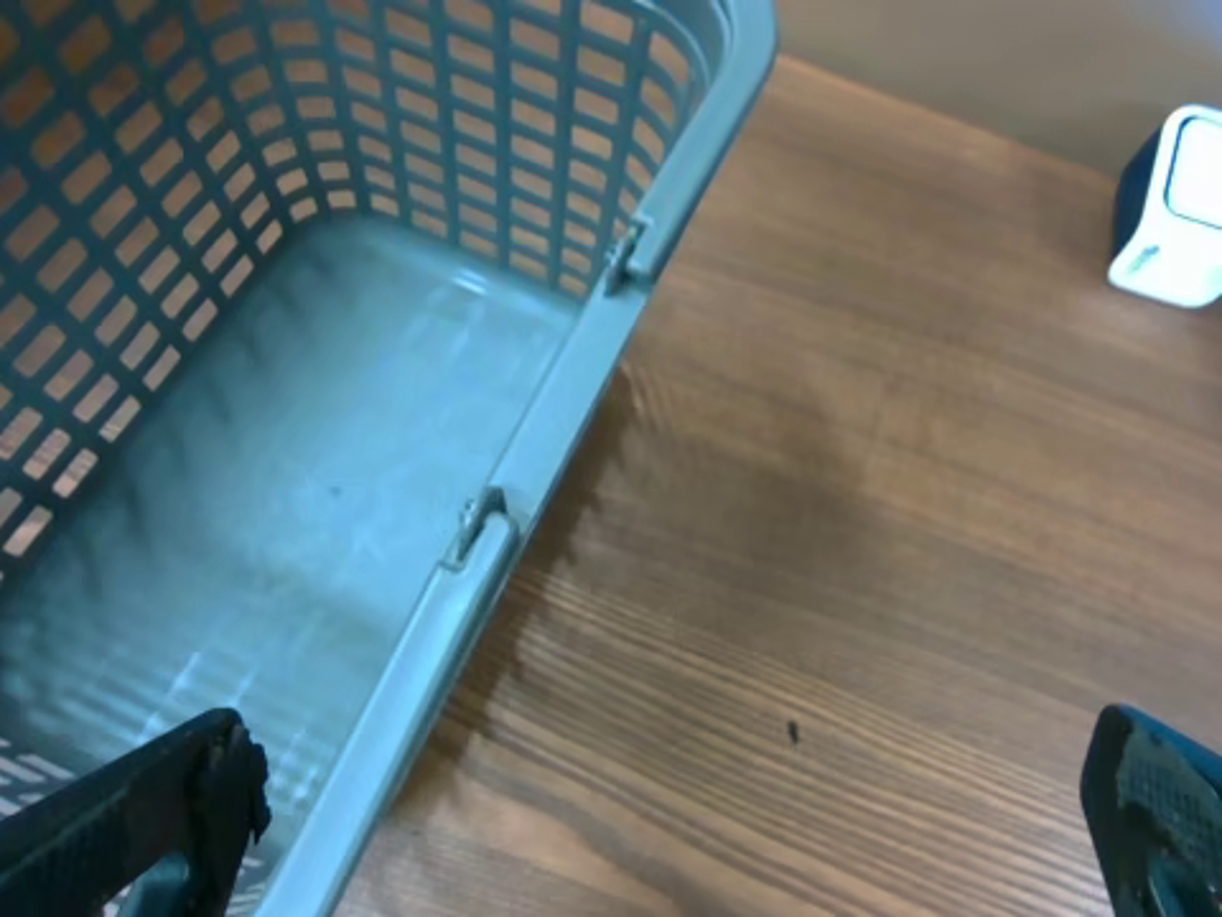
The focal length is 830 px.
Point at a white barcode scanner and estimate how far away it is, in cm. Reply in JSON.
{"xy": [1190, 212], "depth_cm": 61.0}
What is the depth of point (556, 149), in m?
0.44
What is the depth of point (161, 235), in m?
0.43
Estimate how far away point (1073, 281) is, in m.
0.65
